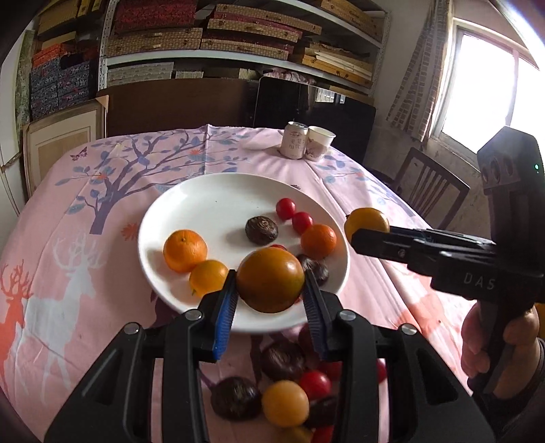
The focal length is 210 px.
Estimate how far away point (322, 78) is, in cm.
120.5
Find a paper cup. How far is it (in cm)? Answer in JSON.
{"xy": [320, 139], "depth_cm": 50.1}
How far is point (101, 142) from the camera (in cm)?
42.9
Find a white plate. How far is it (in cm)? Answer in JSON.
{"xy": [214, 205], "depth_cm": 30.8}
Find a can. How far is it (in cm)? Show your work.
Pixel: (294, 140)
Edges: (282, 137), (306, 143)
Apparent size = sqrt((306 - 282)^2 + (143 - 137)^2) = 25 px
Actual size ≈ 6.3 cm
Depth = focal length * actual size / apparent size = 210 * 6.3 / 25 = 52.9 cm
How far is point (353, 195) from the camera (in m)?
0.432
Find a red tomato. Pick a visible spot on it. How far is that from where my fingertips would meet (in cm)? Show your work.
Where the fingertips would meet: pixel (269, 279), depth ≈ 13.1 cm
Red tomato: pixel (284, 207), depth ≈ 30.3 cm
Ahead = object depth - fingertip depth = 30.3 - 13.1 = 17.2 cm
Right of the fingertips ≈ 2.2 cm
Down from the fingertips ≈ -6.0 cm
Distance = sqrt(ahead^2 + right^2 + down^2) = sqrt(17.2^2 + 2.2^2 + (-6.0)^2) = 18.3 cm
